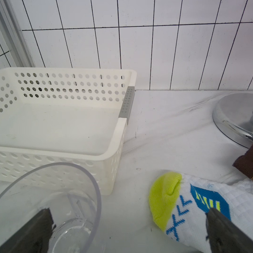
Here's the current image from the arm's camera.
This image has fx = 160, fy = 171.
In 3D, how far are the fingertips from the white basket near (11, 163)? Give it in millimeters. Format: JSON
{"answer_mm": 159}
